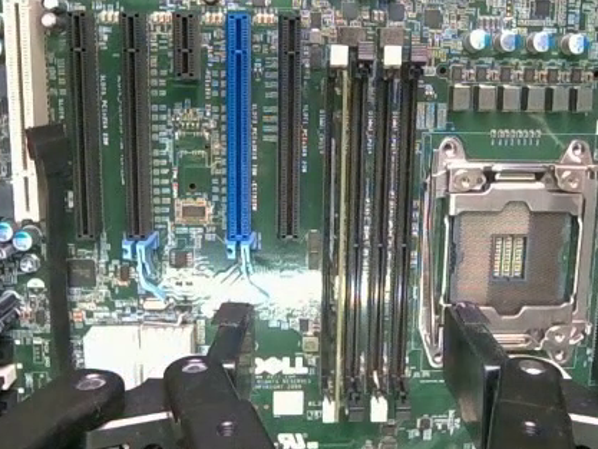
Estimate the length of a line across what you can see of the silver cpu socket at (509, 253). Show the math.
Actual span ≈ 7.7 cm
Opposite edges: (420, 251), (591, 255)
Span in pixels = √((591 − 420)² + (255 − 251)²) = 171 px
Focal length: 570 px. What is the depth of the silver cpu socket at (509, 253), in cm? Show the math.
Depth = focal length × actual span / span in pixels = 570 × 7.7 / 171 = 25.7 cm
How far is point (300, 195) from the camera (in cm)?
24.1
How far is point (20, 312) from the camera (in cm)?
24.1
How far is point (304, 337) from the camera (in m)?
0.25
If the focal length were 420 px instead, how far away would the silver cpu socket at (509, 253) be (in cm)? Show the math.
Depth = focal length × actual span / span in pixels = 420 × 7.7 / 171 = 18.9 cm
